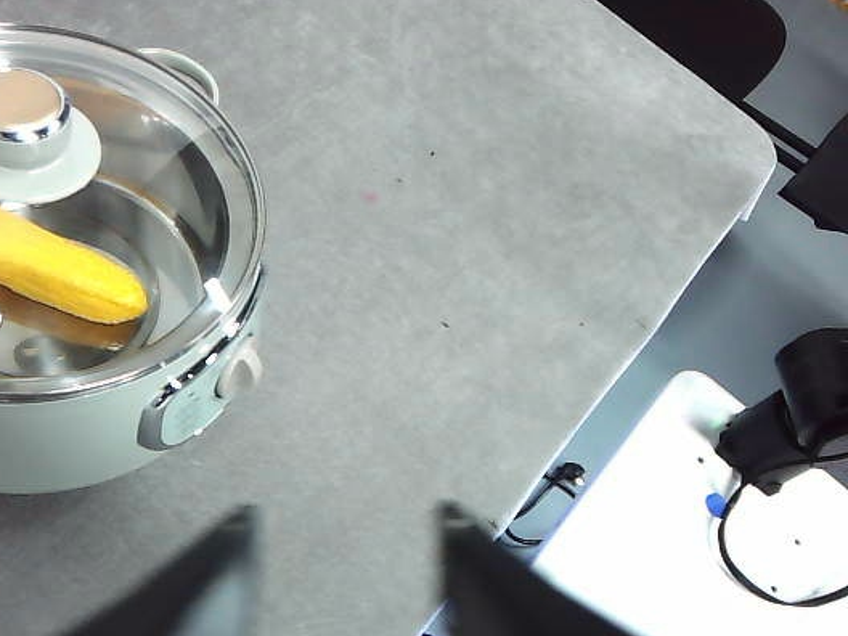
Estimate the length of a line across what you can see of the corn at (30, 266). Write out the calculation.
Actual span ≈ 4.3 cm
Opposite edges: (19, 297), (44, 229)
Span in the image = √((44 - 19)² + (297 - 229)²) = 72 px
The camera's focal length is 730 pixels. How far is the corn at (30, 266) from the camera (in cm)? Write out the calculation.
Distance from the camera = focal length × actual span / span in the image = 730 × 4.3 / 72 = 43.6 cm
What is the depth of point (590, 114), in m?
0.74
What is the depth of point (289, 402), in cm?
50.3
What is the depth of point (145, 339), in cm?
45.1
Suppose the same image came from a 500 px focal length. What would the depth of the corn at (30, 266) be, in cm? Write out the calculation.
Distance from the camera = focal length × actual span / span in the image = 500 × 4.3 / 72 = 29.9 cm
